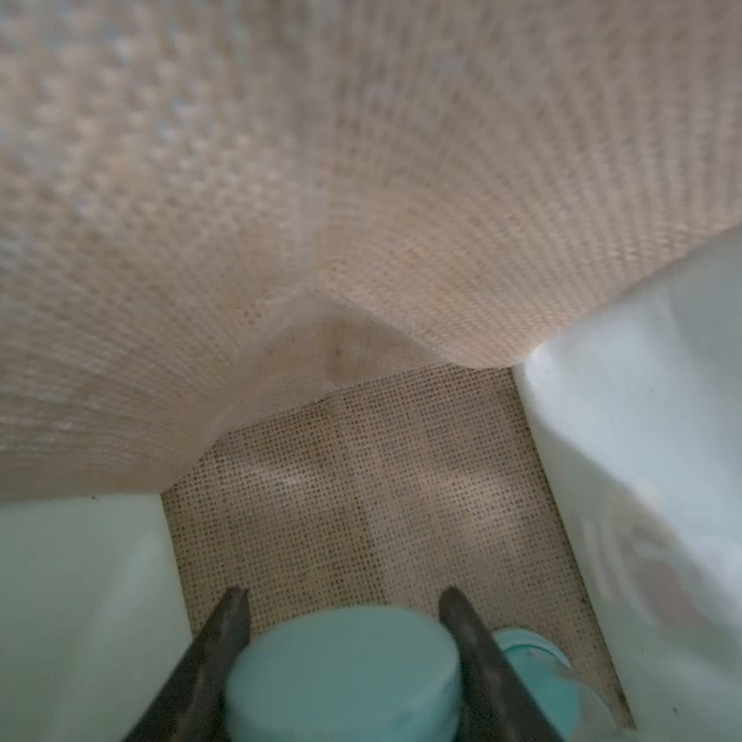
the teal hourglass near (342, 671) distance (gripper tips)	2.5 cm
